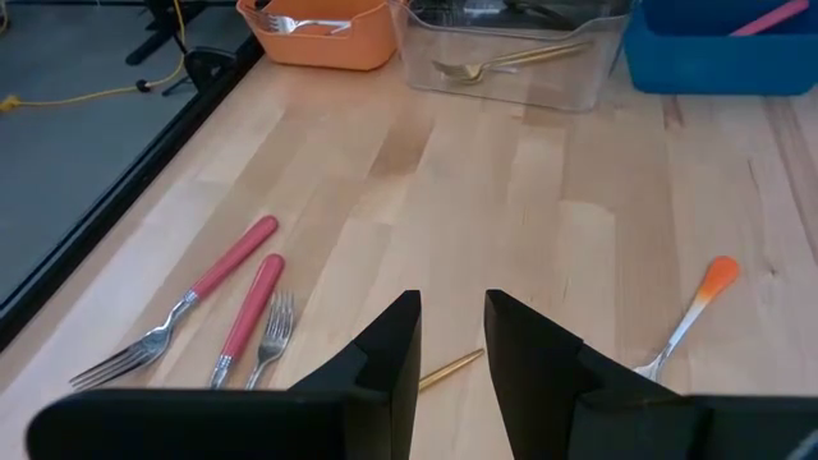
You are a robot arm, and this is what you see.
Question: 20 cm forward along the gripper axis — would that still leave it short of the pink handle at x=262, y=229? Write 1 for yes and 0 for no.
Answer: 1

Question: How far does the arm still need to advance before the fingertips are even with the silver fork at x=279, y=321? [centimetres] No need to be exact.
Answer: Looks like 19 cm.

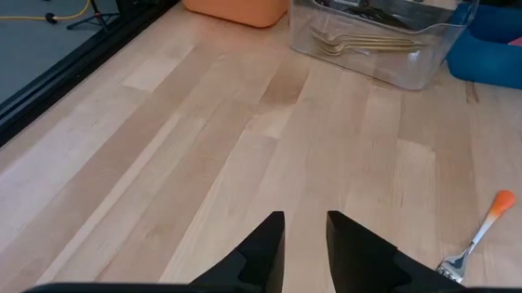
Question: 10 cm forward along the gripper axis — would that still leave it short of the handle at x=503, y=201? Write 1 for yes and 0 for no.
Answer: 1

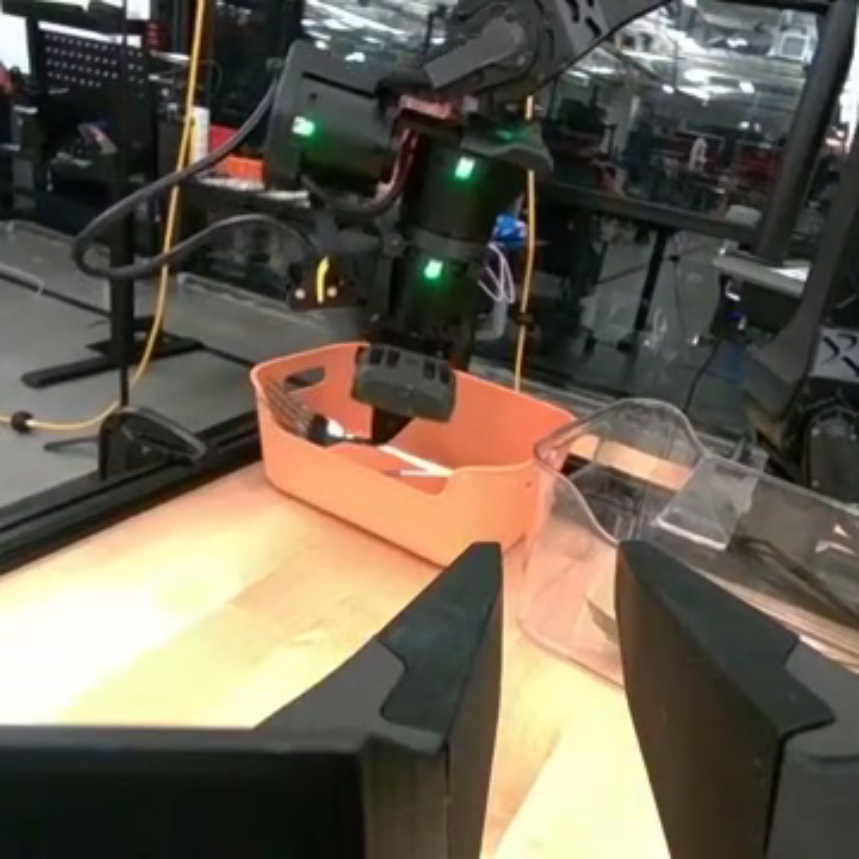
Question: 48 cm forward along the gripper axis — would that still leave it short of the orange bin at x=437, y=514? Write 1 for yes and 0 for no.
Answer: 0

